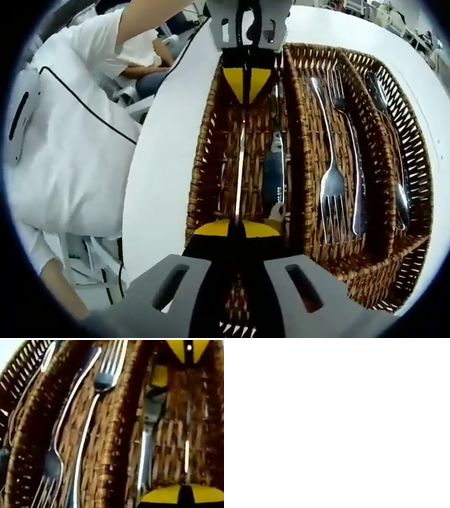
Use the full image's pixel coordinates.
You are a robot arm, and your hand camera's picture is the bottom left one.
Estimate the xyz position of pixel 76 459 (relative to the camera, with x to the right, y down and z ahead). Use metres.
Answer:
(-0.032, 0.030, 0.138)

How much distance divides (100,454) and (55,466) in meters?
0.047

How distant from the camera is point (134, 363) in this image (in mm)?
130

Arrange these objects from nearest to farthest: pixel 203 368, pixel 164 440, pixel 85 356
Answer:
pixel 164 440 < pixel 203 368 < pixel 85 356

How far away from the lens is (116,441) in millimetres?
108

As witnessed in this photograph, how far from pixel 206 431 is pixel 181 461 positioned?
0.124 feet

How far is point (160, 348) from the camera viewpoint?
0.603ft

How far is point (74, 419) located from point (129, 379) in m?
0.069

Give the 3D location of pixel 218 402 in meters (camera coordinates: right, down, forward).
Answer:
(0.090, -0.019, 0.116)

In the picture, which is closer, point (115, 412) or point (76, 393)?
point (115, 412)

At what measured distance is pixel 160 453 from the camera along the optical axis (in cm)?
13.1

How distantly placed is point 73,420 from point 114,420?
0.065 m

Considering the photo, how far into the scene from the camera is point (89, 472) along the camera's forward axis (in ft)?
0.441

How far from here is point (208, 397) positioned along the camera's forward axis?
0.141m

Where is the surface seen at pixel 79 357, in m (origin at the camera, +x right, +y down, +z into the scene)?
(-0.045, -0.078, 0.187)

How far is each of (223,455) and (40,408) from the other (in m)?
0.159

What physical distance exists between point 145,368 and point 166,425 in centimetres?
6.9

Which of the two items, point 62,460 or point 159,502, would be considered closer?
point 159,502

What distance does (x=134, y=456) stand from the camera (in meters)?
0.134

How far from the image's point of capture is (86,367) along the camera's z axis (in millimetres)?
186

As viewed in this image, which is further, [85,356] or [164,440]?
[85,356]

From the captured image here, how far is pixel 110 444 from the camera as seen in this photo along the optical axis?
0.333ft

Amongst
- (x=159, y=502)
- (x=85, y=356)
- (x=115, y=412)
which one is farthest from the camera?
(x=85, y=356)
